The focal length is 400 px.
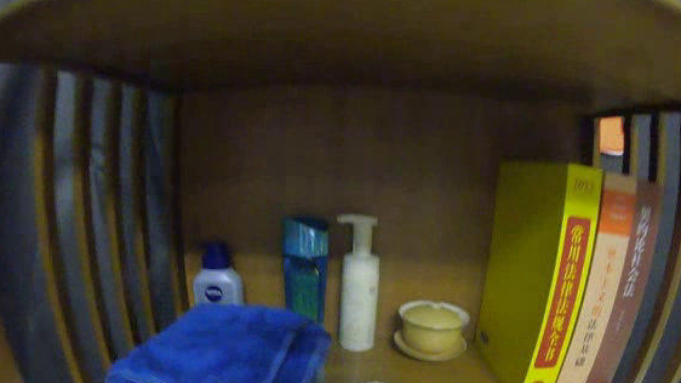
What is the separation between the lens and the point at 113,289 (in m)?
0.355

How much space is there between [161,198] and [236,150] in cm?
12.2

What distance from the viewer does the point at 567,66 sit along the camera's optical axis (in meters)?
0.312

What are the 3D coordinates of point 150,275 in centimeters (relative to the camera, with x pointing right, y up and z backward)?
(-23.0, -10.5, -43.3)

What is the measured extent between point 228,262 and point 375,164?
0.784 ft

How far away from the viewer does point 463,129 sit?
0.494 meters

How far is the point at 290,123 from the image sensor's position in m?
0.515

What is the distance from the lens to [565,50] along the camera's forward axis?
0.907ft

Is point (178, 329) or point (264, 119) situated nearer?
point (178, 329)

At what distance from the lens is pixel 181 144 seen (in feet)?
1.740

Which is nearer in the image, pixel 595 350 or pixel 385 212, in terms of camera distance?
pixel 595 350

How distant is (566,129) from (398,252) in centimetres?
30.9

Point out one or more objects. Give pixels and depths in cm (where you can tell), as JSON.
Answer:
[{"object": "lidded cup", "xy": [434, 327], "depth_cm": 42.2}, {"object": "white pump bottle", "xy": [359, 283], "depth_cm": 46.9}, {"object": "folded blue towel", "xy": [222, 373], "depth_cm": 28.7}, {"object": "teal bottle", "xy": [303, 264], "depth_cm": 46.8}, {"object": "wooden board", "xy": [349, 3]}, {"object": "small bottle", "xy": [217, 276], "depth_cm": 48.2}]

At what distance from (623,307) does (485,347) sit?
197mm

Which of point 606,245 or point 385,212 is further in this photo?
point 385,212

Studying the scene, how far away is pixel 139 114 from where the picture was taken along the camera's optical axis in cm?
43.1

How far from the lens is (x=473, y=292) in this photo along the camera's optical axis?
0.498 meters

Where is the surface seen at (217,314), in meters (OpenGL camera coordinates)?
(-0.135, -0.147, -0.395)
